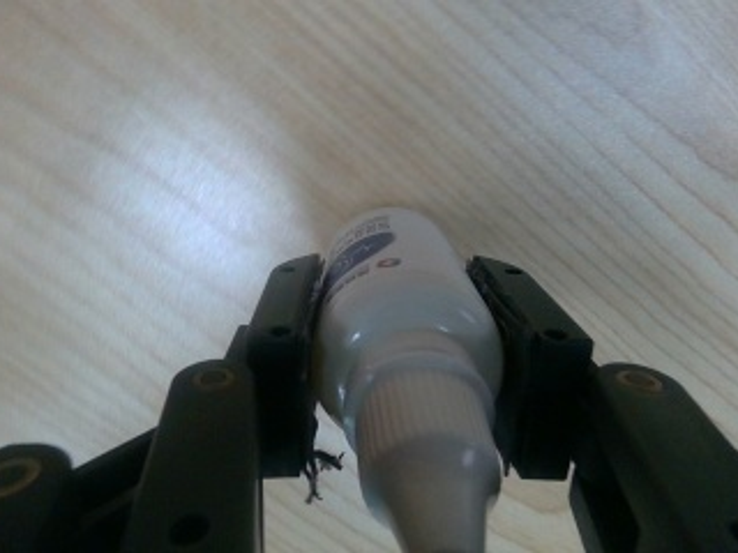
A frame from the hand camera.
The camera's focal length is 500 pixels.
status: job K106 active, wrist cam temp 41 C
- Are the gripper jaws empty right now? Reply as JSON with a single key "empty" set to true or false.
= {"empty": false}
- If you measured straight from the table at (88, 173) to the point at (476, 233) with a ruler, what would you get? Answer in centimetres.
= 9.5
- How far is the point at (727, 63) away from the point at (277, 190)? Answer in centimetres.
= 10.6
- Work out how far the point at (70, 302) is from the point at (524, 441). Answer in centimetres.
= 11.5
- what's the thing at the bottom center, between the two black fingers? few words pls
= a white plastic bottle with a ribbed cap
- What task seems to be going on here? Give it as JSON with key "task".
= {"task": "gripping a small white bottle"}
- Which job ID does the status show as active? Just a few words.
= K106
